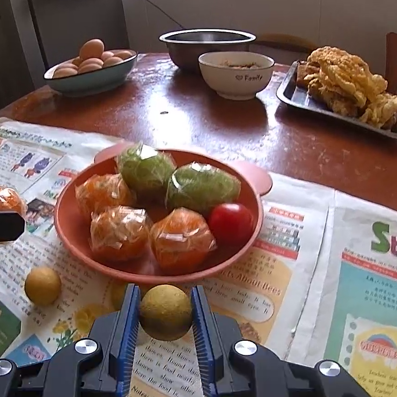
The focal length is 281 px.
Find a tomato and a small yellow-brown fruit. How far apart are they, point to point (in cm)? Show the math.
Tomato: pixel (231, 223), depth ≈ 17.2 cm
Small yellow-brown fruit: pixel (166, 312), depth ≈ 10.8 cm
Gap across the image ≈ 5.4 cm
Depth gap = 17.2 - 10.8 = 6.4 cm
Total distance = sqrt(gap across the image^2 + depth gap^2) = sqrt(5.4^2 + 6.4^2) = 8.4 cm
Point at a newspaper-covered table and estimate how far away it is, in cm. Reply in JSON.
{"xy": [328, 161], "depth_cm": 26.2}
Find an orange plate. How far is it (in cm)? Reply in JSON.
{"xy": [77, 239], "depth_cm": 19.8}
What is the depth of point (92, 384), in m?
0.07
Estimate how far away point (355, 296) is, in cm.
15.8
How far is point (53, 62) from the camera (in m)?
0.80
